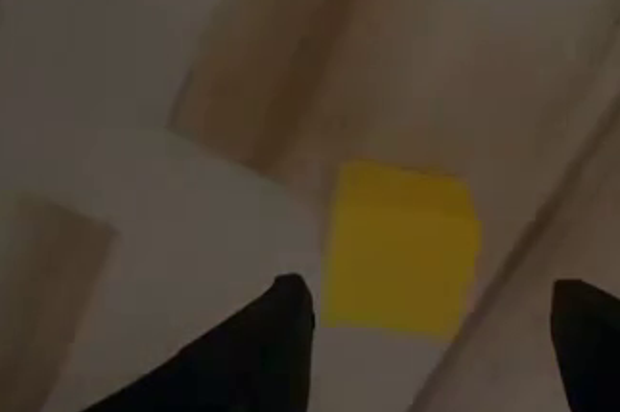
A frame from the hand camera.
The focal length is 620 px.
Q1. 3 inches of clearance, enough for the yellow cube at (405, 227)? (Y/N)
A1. Y

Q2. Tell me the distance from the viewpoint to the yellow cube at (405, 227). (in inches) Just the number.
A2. 5

